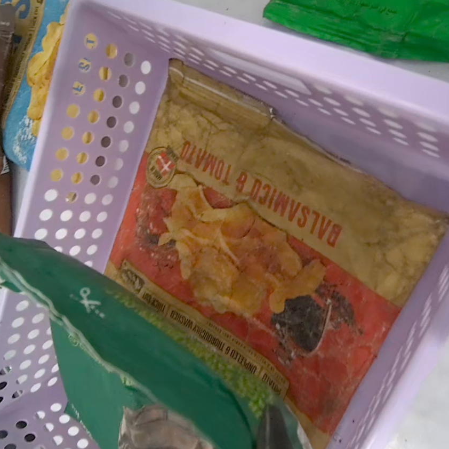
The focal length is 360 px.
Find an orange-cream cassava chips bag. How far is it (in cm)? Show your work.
Location: (267, 246)
Edge pixels: (132, 190), (386, 333)
Size in pixels = sqrt((386 - 132)^2 + (333 - 190)^2) = 291 px
Real size ≈ 20.5 cm
Distance from the camera = focal length * real size / size in pixels = 360 * 20.5 / 291 = 25.4 cm
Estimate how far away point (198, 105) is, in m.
0.257
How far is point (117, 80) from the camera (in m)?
0.259
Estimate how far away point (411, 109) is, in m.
0.125
